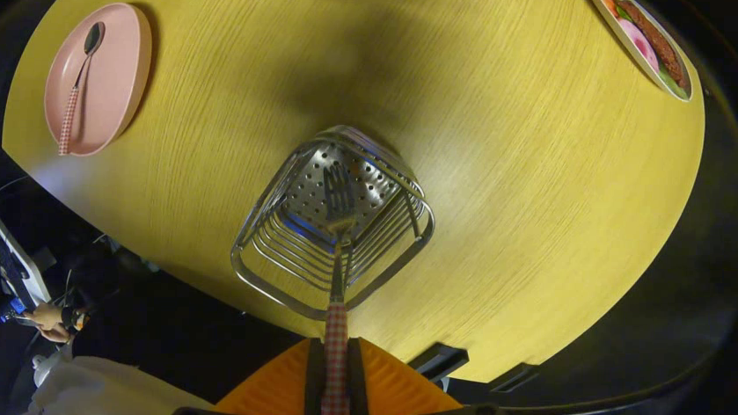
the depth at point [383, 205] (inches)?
roughly 8.7 in
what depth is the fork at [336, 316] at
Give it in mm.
roughly 136 mm
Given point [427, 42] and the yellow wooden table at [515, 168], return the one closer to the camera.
point [427, 42]
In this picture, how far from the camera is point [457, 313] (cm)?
roughly 27.3 cm
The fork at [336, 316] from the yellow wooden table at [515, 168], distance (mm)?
roughly 183 mm
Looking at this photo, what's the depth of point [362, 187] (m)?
roughly 0.216 m
